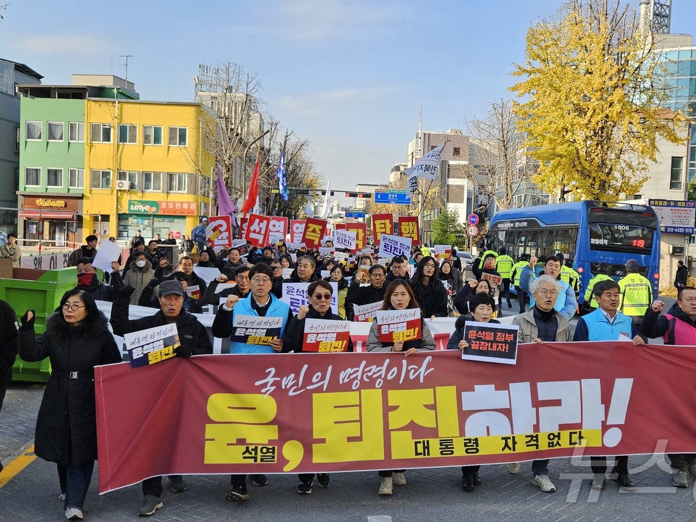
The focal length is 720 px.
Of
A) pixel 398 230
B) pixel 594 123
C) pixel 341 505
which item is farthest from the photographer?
pixel 594 123

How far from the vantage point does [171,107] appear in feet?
174

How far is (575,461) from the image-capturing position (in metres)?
6.73

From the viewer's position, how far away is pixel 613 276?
22080 millimetres

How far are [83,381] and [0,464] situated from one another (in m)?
1.58

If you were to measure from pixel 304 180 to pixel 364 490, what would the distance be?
74462 millimetres

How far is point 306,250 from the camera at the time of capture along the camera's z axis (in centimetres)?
2046

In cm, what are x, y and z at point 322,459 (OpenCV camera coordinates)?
(-21, 161, 587)

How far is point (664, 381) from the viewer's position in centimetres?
632

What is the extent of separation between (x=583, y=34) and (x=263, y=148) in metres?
31.2

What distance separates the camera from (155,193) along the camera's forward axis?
5344 cm

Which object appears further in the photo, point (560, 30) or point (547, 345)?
point (560, 30)

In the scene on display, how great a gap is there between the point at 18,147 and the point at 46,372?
53336 mm

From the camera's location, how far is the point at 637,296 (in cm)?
1066

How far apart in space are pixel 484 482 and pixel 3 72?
206 feet

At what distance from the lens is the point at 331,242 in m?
25.4

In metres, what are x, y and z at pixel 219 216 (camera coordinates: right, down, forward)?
(-3.37, -1.17, 19.07)

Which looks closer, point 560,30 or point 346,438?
point 346,438

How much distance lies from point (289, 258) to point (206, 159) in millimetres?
43500

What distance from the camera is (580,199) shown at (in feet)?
102

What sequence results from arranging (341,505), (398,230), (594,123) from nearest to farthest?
(341,505), (398,230), (594,123)

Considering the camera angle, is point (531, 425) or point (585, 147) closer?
point (531, 425)

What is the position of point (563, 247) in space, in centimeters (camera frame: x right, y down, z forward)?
(700, -43, 2317)
